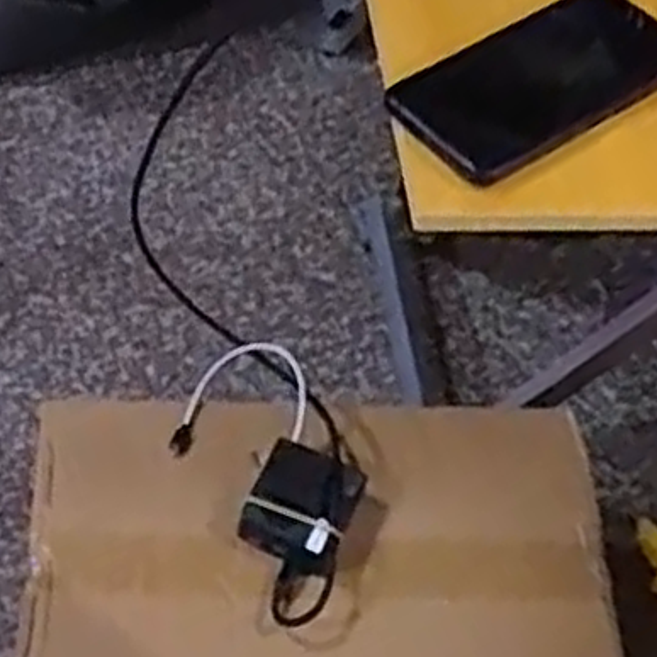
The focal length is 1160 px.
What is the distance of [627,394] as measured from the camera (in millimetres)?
1217

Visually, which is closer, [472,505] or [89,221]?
[472,505]

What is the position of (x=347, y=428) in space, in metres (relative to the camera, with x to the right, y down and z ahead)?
(0.013, 0.077, 0.908)

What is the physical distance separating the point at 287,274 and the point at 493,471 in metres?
0.406

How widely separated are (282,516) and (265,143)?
24.43 inches

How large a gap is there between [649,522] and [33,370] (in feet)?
1.938

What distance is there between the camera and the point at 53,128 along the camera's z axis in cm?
133.0

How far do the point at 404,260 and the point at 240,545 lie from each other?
496mm

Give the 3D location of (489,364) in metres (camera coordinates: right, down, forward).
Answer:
(0.159, 0.036, 1.212)

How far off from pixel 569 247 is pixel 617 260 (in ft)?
0.190

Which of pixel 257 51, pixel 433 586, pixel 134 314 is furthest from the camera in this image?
pixel 257 51

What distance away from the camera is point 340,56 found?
1444mm

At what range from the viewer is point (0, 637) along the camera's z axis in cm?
95.9

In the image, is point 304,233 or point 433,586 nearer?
point 433,586

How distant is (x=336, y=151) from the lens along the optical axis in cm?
134.9

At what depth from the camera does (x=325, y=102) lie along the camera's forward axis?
1.401 m

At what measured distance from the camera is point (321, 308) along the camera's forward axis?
3.988 feet

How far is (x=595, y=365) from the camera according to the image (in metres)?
0.943

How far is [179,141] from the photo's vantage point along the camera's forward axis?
133.0 cm

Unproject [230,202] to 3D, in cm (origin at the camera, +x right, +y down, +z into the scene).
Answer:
(-11.0, -14.0, 129.0)

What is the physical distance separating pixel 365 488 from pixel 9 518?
1.131ft

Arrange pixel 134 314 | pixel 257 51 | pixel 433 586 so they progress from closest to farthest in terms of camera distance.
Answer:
1. pixel 433 586
2. pixel 134 314
3. pixel 257 51

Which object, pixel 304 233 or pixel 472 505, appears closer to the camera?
pixel 472 505
